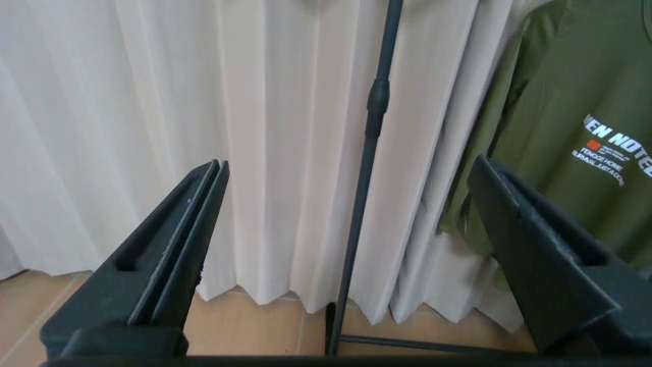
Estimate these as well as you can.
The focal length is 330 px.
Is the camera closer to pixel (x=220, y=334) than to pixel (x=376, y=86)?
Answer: No.
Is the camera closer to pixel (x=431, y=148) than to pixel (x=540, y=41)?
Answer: No.
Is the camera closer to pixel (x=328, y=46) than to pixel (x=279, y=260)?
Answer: Yes.
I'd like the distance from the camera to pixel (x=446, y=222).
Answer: 33.8 in.
